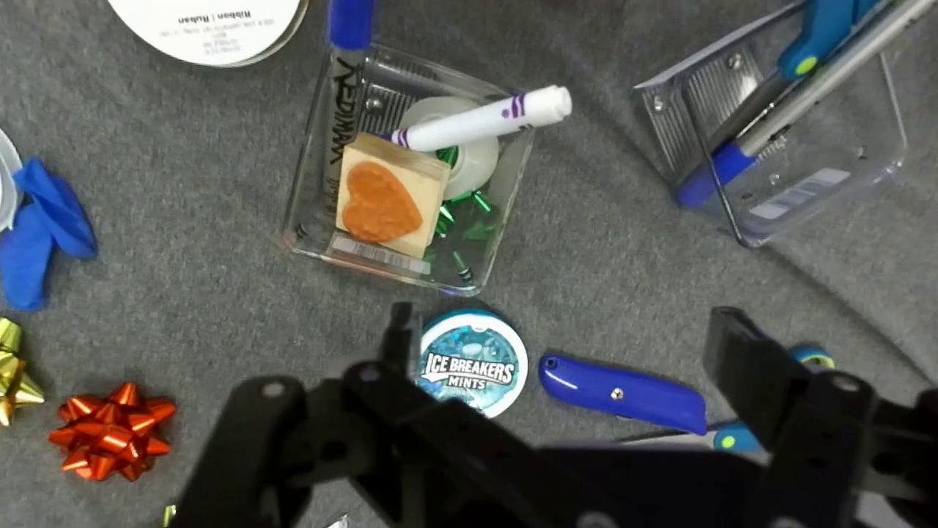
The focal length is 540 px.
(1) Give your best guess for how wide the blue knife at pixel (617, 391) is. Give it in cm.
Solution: 3.2 cm
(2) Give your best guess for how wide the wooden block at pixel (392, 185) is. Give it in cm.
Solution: 5.0 cm
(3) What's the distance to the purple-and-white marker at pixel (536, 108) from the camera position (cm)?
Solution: 23.1 cm
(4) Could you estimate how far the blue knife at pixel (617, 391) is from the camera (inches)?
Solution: 14.7 in
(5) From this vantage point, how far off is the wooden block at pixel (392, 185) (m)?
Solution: 0.260 m
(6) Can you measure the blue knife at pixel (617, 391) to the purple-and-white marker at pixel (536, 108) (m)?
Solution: 0.222 m
